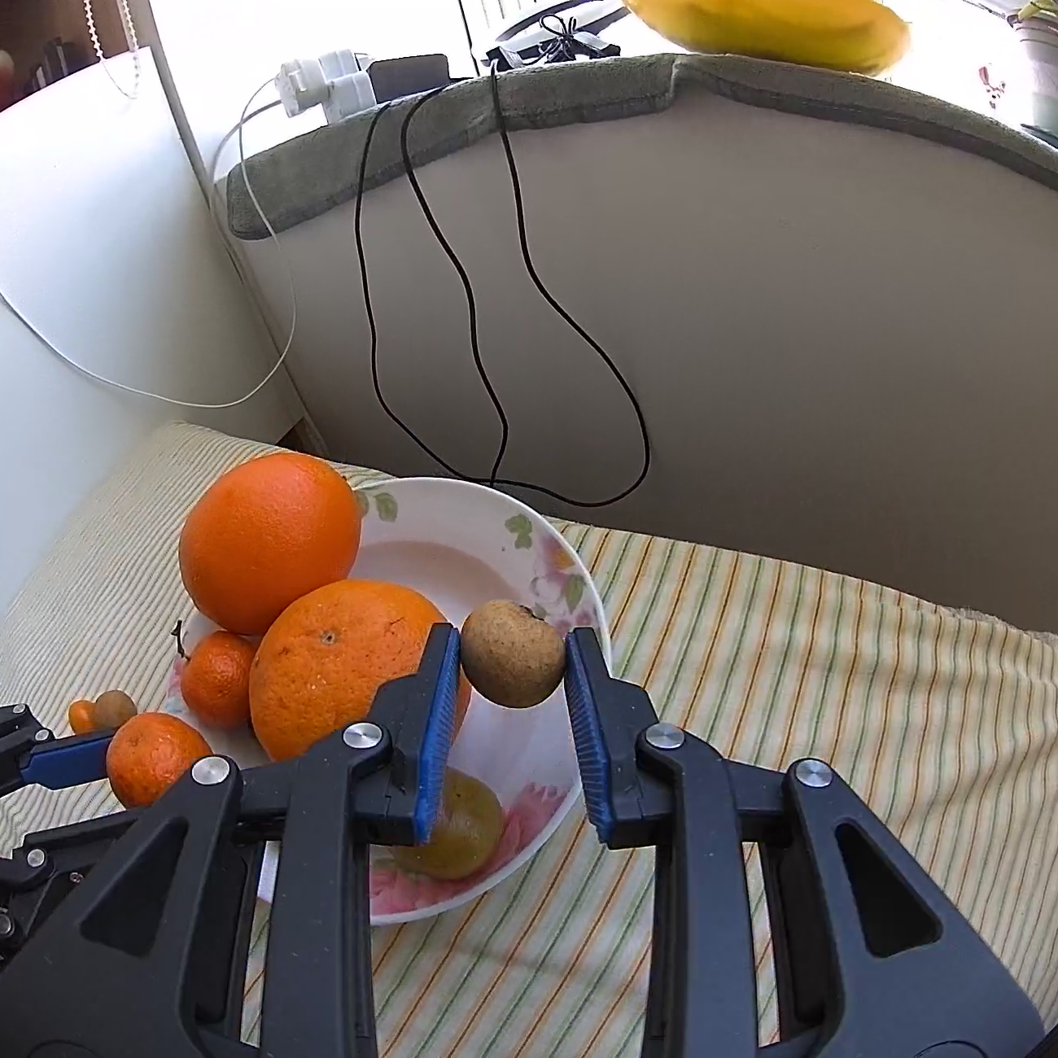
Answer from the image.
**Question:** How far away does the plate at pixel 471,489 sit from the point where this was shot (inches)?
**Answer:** 8.1 in

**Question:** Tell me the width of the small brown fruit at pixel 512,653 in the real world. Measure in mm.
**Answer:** 27 mm

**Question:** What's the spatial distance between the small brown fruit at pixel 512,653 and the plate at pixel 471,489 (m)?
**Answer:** 0.106 m

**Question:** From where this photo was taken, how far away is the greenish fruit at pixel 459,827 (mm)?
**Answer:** 106 mm

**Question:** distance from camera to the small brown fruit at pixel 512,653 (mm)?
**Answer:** 109 mm

